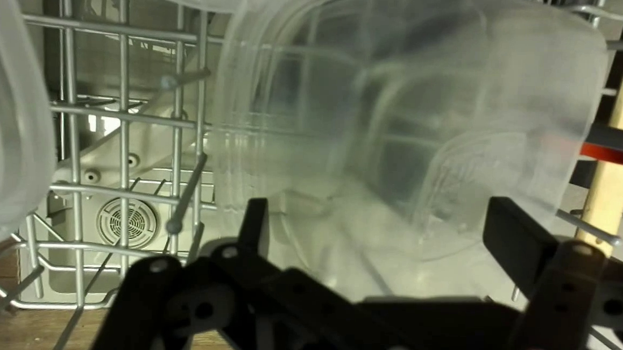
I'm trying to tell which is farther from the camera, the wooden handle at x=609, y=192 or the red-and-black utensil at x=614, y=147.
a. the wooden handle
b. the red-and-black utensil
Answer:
a
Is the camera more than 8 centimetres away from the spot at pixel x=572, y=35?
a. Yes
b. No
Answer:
a
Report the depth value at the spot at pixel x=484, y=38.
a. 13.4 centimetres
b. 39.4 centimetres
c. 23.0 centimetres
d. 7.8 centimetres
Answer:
a
